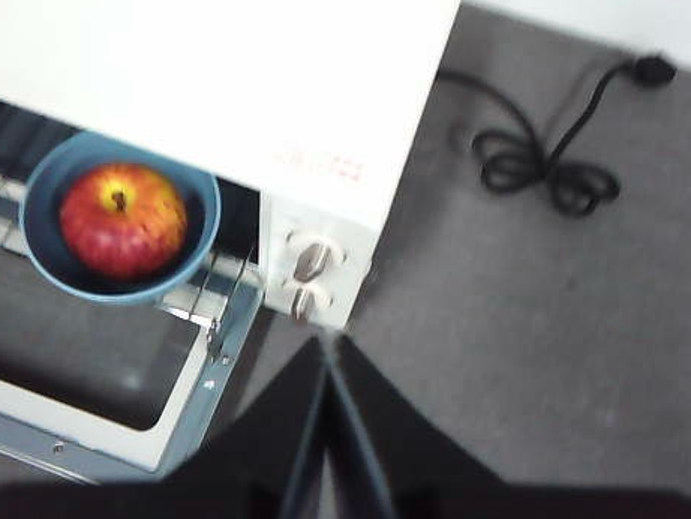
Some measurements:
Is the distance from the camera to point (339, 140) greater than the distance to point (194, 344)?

No

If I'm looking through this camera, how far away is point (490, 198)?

~62.1 centimeters

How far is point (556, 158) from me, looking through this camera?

~62.8 centimeters

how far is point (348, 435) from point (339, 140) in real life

~28.9 centimeters

